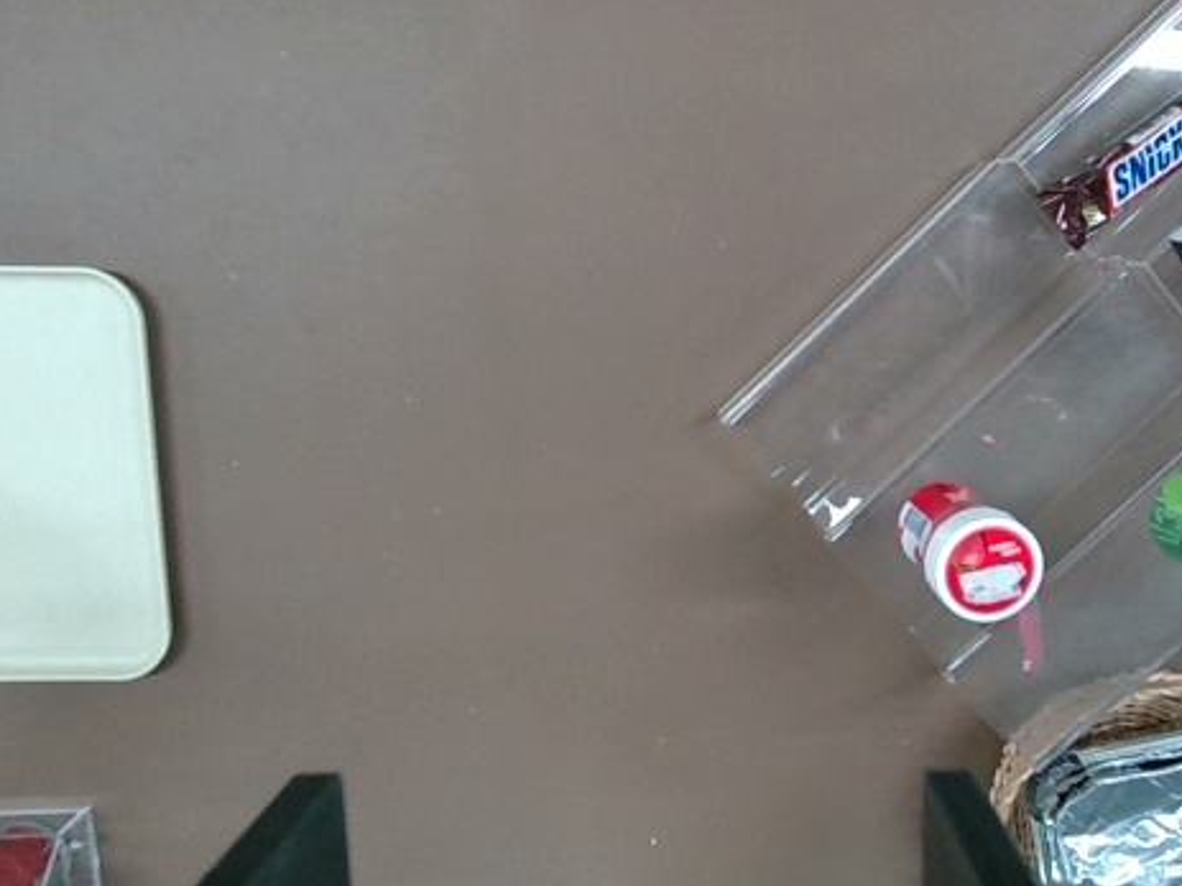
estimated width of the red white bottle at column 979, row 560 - 5 centimeters.
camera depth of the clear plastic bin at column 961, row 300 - 61 centimeters.
